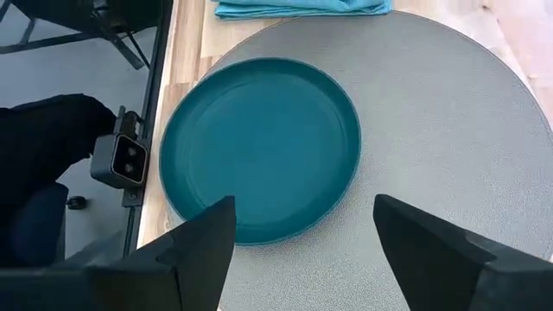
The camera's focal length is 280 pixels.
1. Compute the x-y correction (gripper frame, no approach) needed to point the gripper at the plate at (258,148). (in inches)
1.2 to the left; 1.5 down
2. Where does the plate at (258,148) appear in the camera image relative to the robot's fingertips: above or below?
Above.
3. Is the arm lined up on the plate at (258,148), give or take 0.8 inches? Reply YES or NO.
NO.
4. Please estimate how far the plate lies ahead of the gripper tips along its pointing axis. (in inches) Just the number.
7.1
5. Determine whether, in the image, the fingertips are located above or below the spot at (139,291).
Above.
